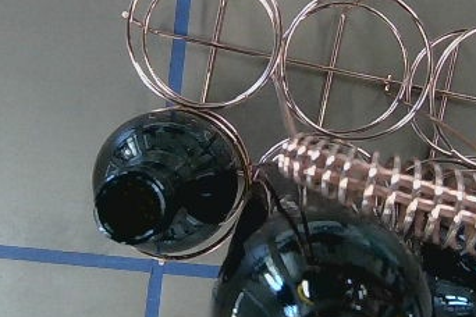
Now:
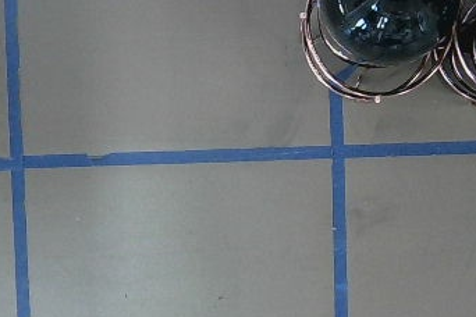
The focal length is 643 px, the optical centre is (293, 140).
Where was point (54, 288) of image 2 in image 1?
out of view
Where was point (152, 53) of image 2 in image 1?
out of view
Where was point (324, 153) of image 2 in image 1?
[143, 266]
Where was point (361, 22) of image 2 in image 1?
hidden
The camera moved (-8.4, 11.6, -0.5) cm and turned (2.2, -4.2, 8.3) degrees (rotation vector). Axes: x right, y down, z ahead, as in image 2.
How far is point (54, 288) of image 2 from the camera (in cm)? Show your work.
Match in image 1: out of view, so can't triangulate
Depth by eye ≈ 49.5 cm
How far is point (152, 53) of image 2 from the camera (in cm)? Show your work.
Match in image 1: out of view, so can't triangulate
Depth by eye ≈ 48.7 cm
